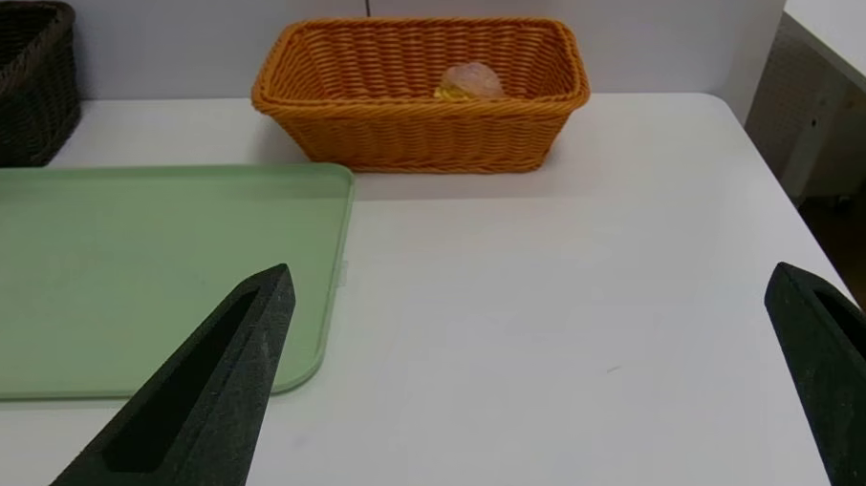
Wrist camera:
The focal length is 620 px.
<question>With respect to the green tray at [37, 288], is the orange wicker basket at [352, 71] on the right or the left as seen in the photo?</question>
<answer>right</answer>
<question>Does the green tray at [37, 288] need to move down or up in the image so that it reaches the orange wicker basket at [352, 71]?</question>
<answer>up</answer>
